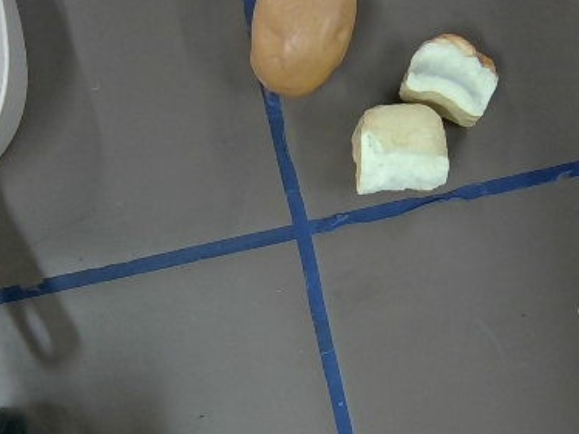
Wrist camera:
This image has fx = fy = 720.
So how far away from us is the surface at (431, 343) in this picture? 0.478m
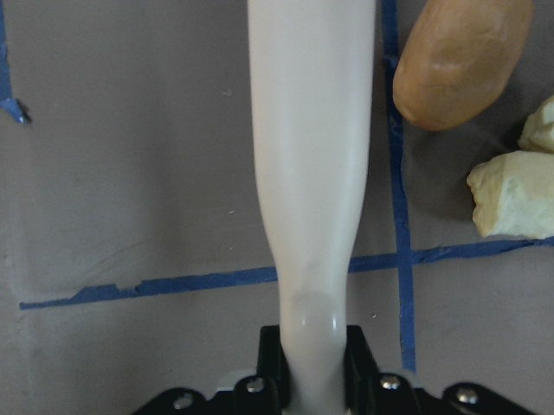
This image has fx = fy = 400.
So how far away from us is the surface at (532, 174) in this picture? 0.234m
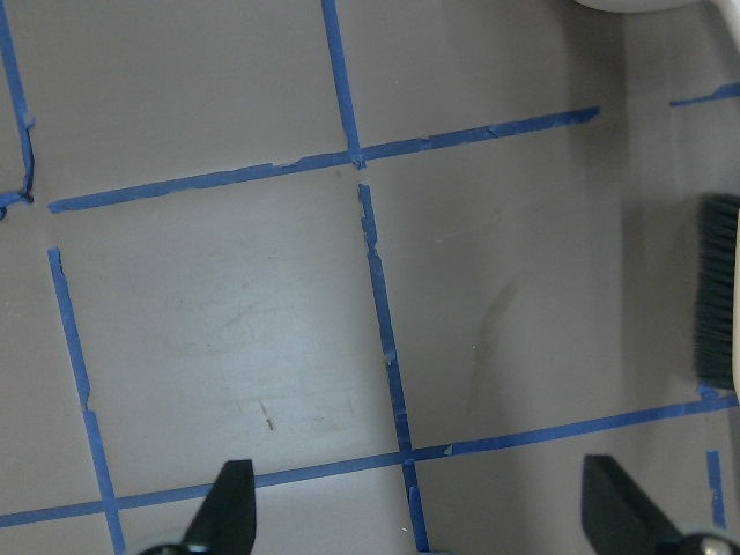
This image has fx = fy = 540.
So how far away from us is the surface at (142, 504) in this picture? 0.425m
